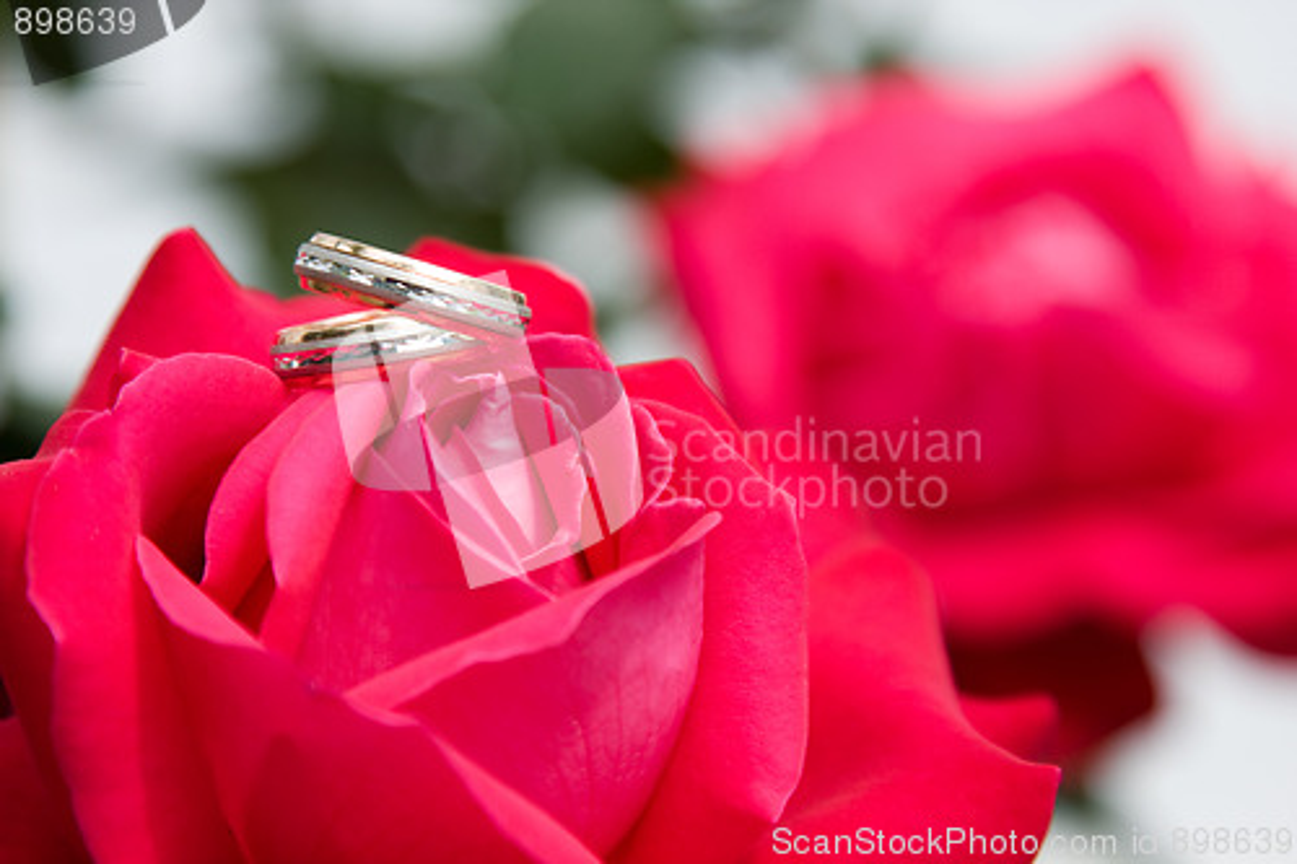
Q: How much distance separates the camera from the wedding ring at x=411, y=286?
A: 20.5 cm.
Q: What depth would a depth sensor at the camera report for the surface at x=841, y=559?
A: 22.2 cm.
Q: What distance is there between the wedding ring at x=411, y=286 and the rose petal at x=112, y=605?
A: 4.4 cm.
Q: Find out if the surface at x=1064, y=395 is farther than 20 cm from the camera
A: Yes.
